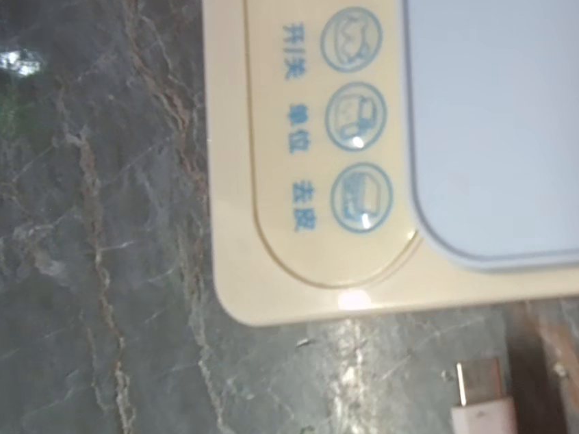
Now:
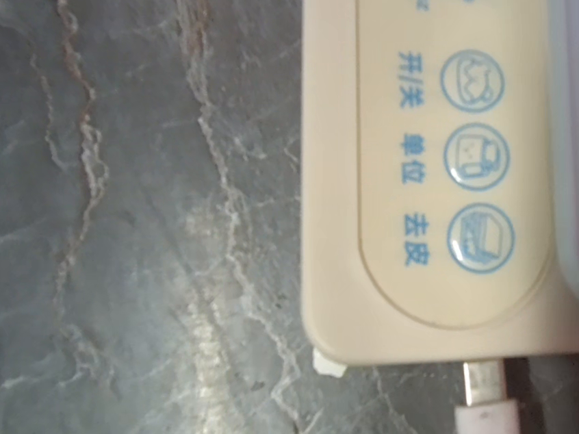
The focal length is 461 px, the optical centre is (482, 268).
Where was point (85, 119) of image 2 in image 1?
[118, 366]
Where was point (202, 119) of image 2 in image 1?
[202, 361]
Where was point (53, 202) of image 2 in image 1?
out of view
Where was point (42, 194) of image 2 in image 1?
[92, 433]
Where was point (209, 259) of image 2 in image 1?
out of view
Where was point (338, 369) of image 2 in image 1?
out of view
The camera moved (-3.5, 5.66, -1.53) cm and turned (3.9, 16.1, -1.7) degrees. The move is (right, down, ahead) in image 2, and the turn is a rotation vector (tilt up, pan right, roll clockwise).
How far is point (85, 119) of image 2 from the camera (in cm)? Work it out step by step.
Same point in image 1: (118, 366)
Lens distortion: small, but non-square pixels can throw off triangulation
Depth by eye ≈ 9.9 cm
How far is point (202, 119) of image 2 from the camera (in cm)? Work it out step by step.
Same point in image 1: (202, 361)
Lens distortion: small, but non-square pixels can throw off triangulation
Depth by eye ≈ 10.3 cm
